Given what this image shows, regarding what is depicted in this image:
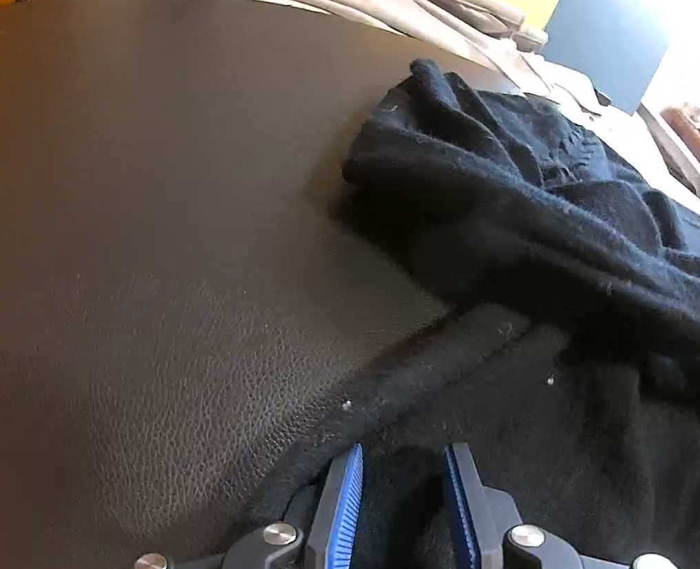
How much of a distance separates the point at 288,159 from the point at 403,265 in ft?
0.28

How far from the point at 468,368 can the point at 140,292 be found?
123 millimetres

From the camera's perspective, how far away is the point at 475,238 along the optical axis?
0.533ft

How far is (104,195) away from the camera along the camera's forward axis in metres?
0.17

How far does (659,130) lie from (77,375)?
4.098 ft

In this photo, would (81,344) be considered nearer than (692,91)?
Yes

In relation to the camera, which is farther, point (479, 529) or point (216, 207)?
point (216, 207)

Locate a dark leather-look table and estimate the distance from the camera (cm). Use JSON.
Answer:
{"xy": [98, 239], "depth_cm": 15.3}

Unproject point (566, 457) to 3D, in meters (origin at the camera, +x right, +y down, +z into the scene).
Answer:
(0.078, 0.062, 0.131)

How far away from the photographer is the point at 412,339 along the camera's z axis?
0.507 feet

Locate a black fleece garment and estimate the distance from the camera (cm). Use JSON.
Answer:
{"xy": [547, 246], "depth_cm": 15.5}

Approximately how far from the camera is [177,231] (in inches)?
6.51

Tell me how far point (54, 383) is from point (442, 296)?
151 millimetres

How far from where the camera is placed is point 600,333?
157 millimetres

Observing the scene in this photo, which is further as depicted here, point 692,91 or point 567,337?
point 692,91

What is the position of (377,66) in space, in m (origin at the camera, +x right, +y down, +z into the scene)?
(0.018, -0.186, 0.327)

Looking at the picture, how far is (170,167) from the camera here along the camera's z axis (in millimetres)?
188

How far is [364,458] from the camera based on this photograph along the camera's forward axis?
0.12 meters

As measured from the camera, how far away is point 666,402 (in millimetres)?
150
